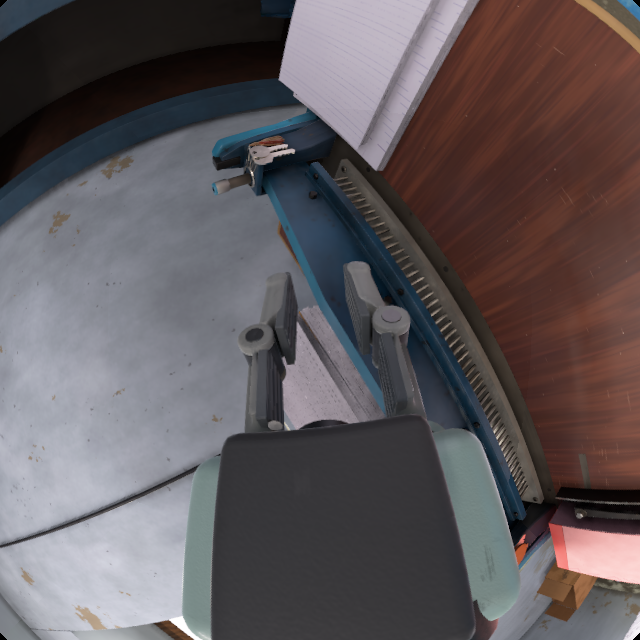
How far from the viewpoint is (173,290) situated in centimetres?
64.5

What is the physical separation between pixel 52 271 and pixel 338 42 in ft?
3.08

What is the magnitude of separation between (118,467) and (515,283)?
867 mm

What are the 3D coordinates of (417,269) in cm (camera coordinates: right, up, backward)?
(11.1, 5.8, -29.0)

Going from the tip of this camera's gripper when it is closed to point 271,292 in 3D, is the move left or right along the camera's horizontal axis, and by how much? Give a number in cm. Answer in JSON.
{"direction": "left", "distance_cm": 2.4}

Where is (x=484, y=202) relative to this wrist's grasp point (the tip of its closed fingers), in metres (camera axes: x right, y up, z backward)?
(0.145, 0.095, -0.057)

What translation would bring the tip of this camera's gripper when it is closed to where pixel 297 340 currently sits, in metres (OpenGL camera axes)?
(-0.028, -0.034, -0.189)

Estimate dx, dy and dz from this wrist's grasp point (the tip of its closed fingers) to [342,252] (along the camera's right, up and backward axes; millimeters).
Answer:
(24, 66, -158)

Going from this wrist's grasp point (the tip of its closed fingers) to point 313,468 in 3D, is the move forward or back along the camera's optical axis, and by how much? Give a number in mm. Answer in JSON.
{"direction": "back", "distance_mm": 105}

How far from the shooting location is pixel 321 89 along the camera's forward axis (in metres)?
0.24

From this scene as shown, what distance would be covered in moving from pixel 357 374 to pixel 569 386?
253 millimetres

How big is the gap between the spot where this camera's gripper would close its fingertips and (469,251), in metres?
0.19

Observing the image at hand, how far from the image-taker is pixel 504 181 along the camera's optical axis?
16.5 cm

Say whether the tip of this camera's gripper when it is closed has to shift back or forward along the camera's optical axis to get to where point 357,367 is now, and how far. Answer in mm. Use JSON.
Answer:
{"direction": "forward", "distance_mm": 148}

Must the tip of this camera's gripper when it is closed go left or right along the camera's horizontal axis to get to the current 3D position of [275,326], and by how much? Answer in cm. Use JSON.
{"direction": "left", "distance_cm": 1.9}

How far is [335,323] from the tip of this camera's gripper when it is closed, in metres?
0.15

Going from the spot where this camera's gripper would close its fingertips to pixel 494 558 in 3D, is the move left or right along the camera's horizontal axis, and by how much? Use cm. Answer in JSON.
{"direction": "right", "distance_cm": 3.2}

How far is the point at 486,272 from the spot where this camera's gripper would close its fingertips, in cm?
18.9

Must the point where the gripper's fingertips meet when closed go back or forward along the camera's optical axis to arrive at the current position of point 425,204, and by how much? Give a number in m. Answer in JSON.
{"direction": "forward", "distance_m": 0.116}

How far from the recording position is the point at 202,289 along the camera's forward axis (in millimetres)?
668
